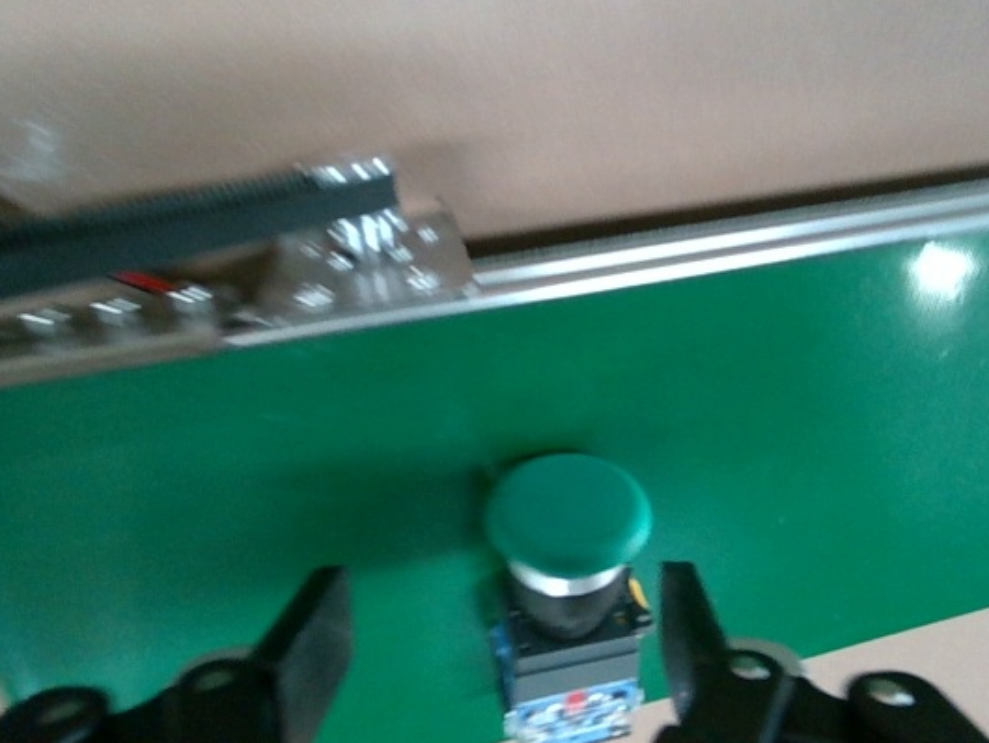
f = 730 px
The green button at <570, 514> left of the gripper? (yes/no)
no

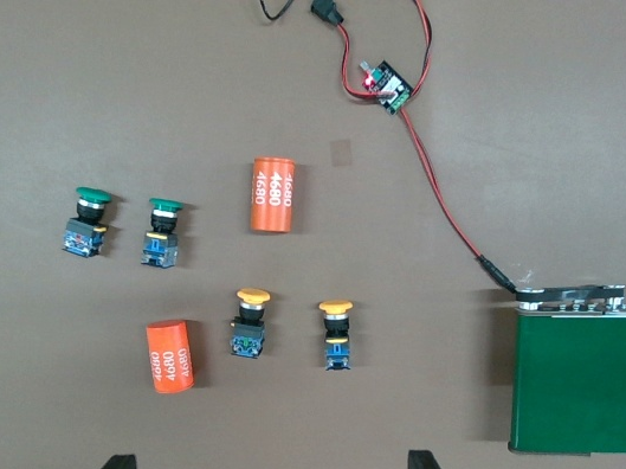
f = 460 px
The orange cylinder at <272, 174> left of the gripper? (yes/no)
yes

